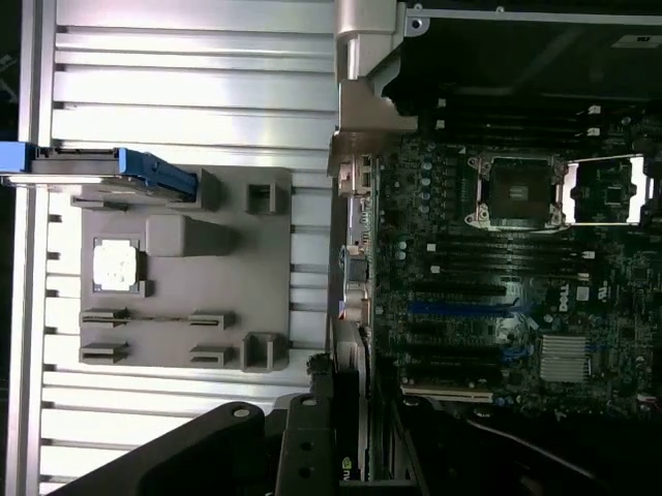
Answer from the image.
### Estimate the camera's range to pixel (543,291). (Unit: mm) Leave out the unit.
395

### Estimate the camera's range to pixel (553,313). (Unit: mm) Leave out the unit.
395

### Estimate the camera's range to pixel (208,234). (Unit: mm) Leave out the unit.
341

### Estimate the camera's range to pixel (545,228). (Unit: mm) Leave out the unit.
391

